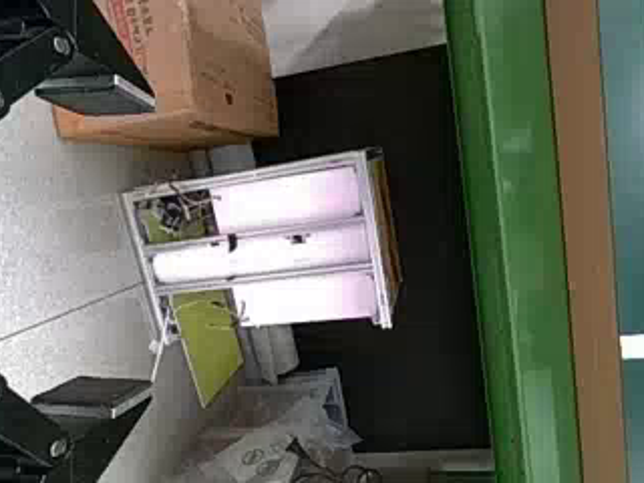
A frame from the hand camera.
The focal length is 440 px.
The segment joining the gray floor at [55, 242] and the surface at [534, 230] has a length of 0.75 m.
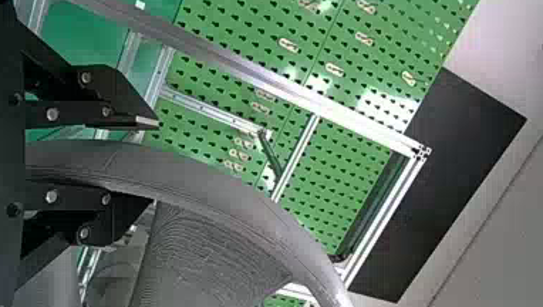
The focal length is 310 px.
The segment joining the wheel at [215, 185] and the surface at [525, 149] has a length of 1.95 m.
